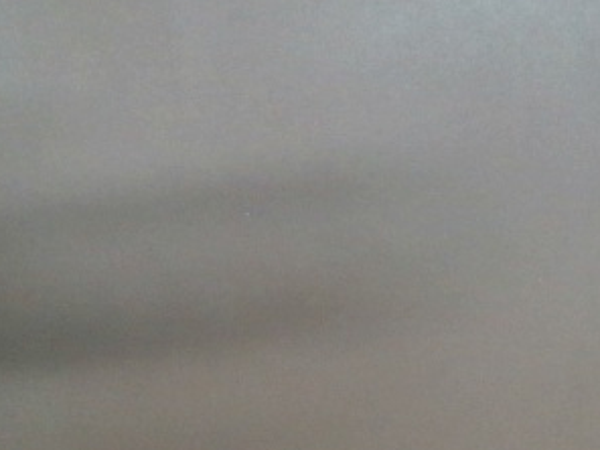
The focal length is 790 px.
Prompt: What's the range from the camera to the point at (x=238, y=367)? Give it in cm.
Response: 67.4 cm

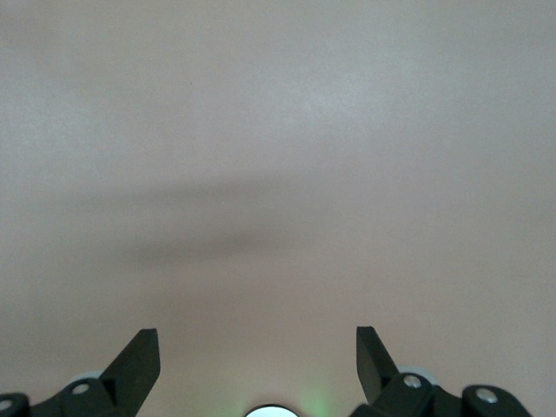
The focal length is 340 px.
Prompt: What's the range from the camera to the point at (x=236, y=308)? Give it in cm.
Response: 67.4 cm

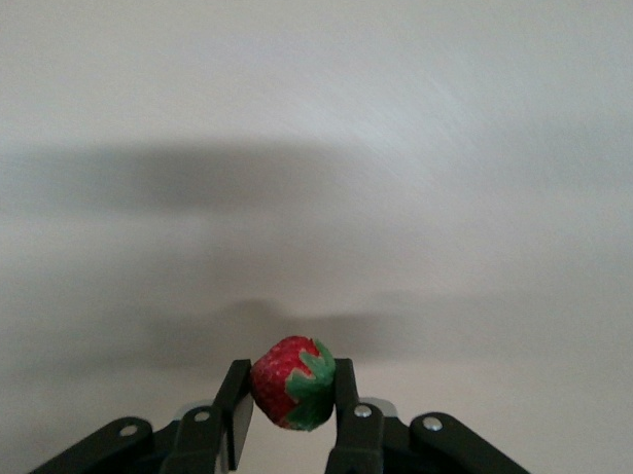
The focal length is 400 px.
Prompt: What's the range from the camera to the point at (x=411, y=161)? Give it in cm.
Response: 18.5 cm

